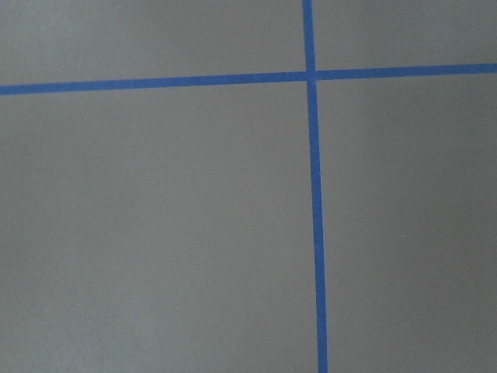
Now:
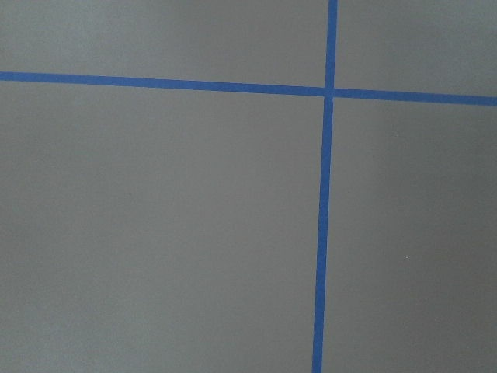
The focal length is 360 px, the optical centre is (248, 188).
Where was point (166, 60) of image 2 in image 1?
[140, 57]
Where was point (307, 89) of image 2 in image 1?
[288, 75]
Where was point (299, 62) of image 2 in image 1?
[277, 47]
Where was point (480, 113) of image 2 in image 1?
[467, 82]
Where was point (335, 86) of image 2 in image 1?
[317, 69]
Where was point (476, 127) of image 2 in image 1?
[464, 98]
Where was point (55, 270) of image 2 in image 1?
[55, 280]
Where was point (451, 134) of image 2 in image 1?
[439, 107]
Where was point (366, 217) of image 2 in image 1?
[358, 200]
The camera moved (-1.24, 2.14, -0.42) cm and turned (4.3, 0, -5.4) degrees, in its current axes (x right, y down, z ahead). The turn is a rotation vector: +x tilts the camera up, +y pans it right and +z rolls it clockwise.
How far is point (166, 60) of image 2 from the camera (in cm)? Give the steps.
In image 1: (140, 57)
Lens distortion: small
Corrected for the turn = (140, 57) rotated by (-4.3, 0, 5.4) degrees = (154, 78)
Shift in y = 78 - 60 = 18 px
Pixels from centre = 78 - 188 = -110 px
Depth = (focal length · move down - pixels from centre · move ahead) / shift = (360 · 2.14 - (-110) · (-0.42)) / 18 = (770.4 - 46.2) / 18 = 724.2 / 18 = 40.2 cm
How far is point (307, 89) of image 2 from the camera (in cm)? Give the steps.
In image 1: (288, 75)
Lens distortion: small
Corrected for the turn = (288, 75) rotated by (-4.3, 0, 5.4) degrees = (296, 108)
Shift in y = 108 - 89 = 19 px
Pixels from centre = 108 - 188 = -80 px
Depth = (focal length · move down - pixels from centre · move ahead) / shift = (360 · 2.14 - (-80) · (-0.42)) / 19 = (770.4 - 33.6) / 19 = 736.8 / 19 = 38.8 cm
